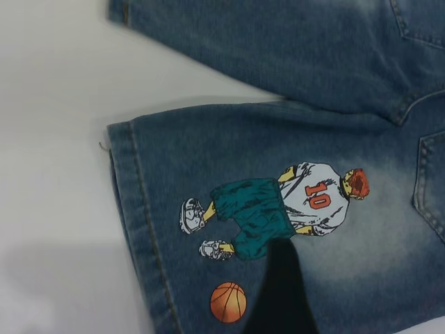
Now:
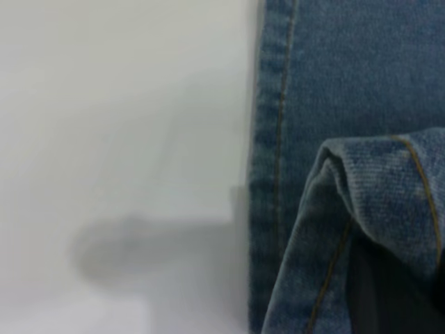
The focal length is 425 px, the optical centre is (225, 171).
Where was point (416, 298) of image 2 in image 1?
on the gripper
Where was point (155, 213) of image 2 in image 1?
out of view
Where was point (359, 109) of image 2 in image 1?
out of view
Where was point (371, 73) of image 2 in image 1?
out of view
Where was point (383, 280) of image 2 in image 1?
on the gripper
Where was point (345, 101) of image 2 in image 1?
out of view
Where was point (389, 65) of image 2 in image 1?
out of view
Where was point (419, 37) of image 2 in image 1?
out of view
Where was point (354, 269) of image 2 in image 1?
on the gripper
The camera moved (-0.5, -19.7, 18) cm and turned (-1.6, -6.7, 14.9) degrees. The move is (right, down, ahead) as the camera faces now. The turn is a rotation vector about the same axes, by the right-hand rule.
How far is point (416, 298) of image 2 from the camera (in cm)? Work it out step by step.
In image 1: it moves with the camera, so can't triangulate
Depth ≈ 9.3 cm
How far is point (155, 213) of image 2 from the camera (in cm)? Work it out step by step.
In image 1: out of view, so can't triangulate
Depth ≈ 17.4 cm
